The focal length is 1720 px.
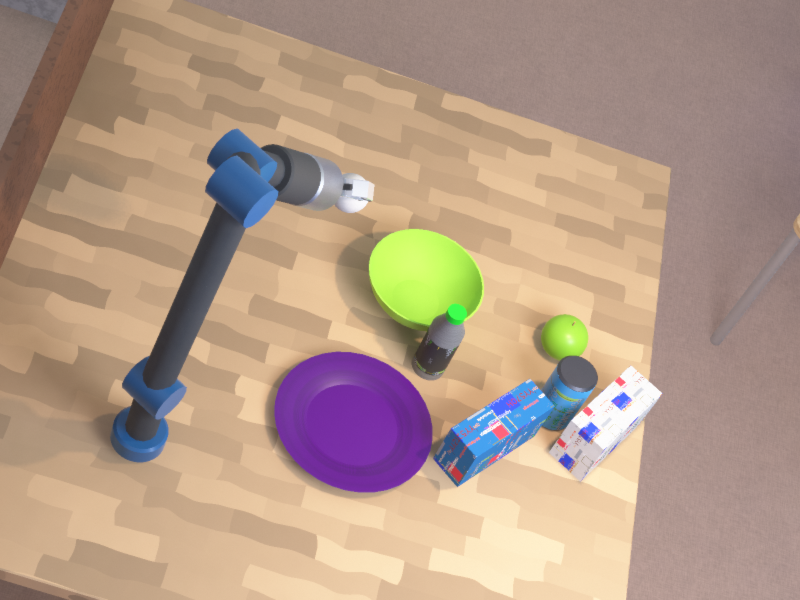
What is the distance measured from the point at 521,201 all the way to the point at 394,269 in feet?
1.014

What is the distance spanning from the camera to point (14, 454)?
239.8 centimetres

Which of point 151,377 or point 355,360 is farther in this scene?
point 355,360

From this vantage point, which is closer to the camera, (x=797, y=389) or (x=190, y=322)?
(x=190, y=322)

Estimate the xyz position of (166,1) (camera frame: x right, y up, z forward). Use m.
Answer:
(-0.405, 0.518, 2.986)

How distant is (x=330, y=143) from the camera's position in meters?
2.904

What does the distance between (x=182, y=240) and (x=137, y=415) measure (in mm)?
405

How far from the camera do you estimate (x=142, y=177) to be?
2747 millimetres

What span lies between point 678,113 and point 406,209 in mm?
1789

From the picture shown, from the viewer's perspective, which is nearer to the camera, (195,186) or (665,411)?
(195,186)

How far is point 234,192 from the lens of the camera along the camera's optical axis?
81.07 inches

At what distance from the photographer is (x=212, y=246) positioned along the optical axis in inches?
83.79

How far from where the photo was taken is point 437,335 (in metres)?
2.595

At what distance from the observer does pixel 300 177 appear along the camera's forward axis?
2242mm

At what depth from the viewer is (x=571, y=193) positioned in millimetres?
2998

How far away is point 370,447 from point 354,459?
0.114 ft

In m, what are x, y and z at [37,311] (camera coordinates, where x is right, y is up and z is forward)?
(-0.536, -0.017, 2.545)
